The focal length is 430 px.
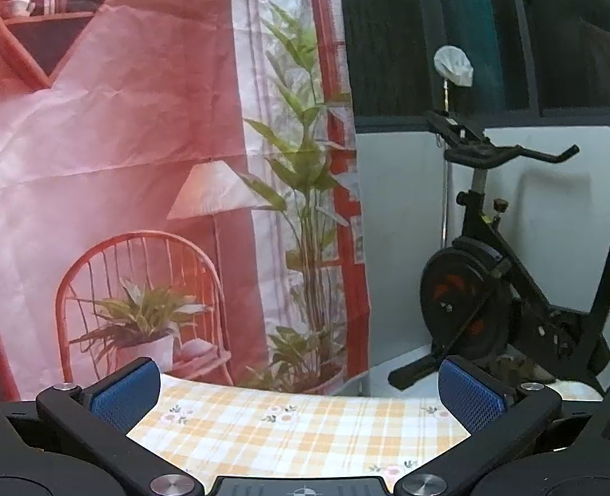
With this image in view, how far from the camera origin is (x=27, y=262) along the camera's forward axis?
71.8 centimetres

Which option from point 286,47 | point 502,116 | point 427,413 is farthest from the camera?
point 502,116

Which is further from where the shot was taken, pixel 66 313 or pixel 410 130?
pixel 410 130

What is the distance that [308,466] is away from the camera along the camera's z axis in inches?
22.01

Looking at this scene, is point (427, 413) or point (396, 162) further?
point (396, 162)

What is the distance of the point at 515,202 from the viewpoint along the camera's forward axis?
1.570 metres

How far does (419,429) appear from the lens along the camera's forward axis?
619 millimetres

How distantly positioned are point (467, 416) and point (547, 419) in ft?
0.113

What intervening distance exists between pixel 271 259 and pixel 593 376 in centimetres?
106.9

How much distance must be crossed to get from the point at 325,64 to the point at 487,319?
40.47 inches

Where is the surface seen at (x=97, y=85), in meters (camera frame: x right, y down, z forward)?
(-0.424, -0.337, 0.764)

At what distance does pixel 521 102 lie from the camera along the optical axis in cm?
156.8

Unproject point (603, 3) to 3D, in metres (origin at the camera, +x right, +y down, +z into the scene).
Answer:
(1.065, -0.881, 1.062)

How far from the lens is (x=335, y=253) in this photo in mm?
1238

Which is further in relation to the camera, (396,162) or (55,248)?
(396,162)

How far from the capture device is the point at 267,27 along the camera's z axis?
100.8cm

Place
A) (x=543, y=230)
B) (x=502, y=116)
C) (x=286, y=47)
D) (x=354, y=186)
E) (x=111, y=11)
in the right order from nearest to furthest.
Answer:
(x=111, y=11) < (x=286, y=47) < (x=354, y=186) < (x=543, y=230) < (x=502, y=116)

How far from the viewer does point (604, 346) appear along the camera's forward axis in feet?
3.491

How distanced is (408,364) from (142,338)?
1.165 meters

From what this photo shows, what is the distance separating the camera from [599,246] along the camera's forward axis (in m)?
1.240

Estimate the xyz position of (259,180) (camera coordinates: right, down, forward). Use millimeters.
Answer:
(-114, -166, 1052)

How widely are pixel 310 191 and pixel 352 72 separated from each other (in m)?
0.770

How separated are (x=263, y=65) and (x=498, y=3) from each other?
4.062 feet
